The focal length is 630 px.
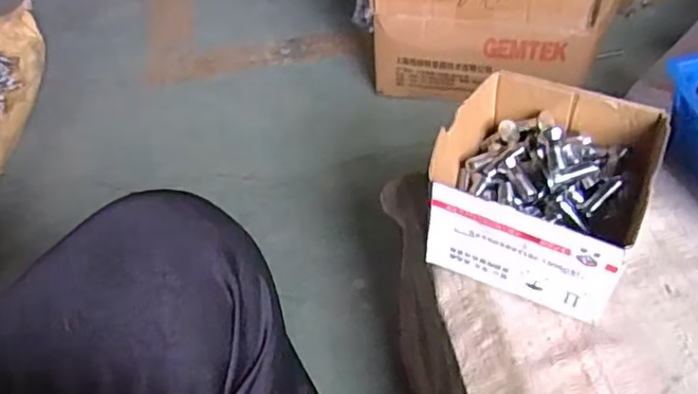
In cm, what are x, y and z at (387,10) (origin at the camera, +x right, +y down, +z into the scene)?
(6.3, -30.3, 102.4)

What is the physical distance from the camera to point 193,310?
344 millimetres

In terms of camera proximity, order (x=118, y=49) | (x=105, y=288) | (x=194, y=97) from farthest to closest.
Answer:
(x=118, y=49) → (x=194, y=97) → (x=105, y=288)

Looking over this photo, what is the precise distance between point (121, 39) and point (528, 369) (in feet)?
4.027

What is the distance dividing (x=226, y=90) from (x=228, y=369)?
930mm

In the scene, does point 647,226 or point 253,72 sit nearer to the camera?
point 647,226

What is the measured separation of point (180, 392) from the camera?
34.8 cm

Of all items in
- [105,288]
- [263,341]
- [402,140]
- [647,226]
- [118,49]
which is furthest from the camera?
[118,49]

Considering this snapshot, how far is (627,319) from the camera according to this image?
43.5 centimetres

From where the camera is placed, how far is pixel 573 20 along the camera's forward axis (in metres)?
0.980

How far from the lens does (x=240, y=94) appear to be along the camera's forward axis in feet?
3.948

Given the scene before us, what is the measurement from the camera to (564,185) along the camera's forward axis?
45.6cm

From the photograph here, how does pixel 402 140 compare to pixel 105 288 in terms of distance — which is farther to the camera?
pixel 402 140

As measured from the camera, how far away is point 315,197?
0.986m

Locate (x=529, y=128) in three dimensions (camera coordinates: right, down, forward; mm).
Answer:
(145, -55, 507)

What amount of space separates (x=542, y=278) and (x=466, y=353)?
0.073 meters

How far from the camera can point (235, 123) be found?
3.773 feet

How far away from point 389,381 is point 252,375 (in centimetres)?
41.4

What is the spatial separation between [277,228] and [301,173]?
0.135m

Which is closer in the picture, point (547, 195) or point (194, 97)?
point (547, 195)

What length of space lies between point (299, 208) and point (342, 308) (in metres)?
0.196

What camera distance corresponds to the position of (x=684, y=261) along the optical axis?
18.57 inches

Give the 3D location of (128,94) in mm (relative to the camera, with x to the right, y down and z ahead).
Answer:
(-430, -199, 1231)
